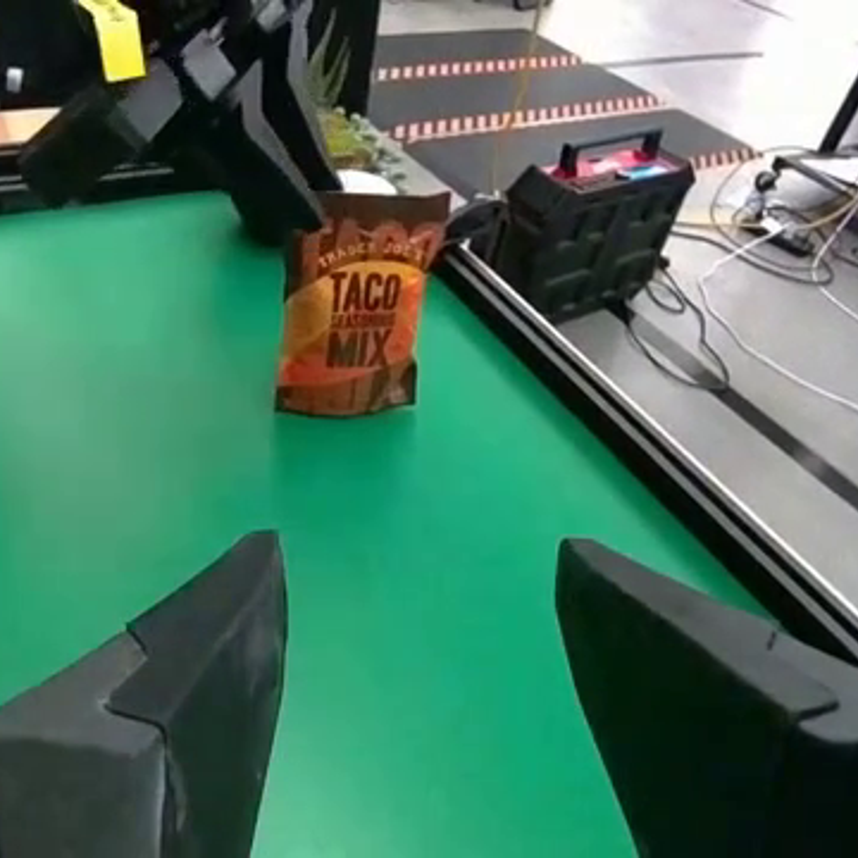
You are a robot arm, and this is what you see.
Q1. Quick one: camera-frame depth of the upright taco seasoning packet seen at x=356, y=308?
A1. About 14.7 in

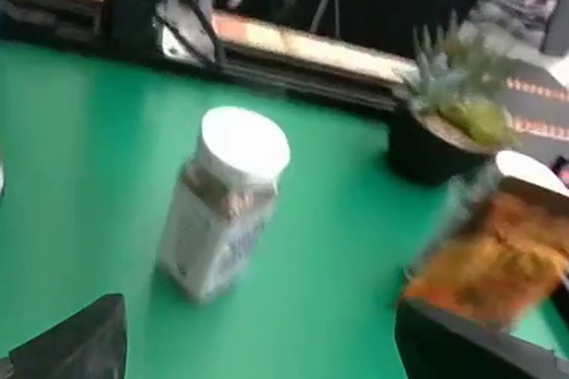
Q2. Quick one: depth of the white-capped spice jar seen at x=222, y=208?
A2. About 9.5 in

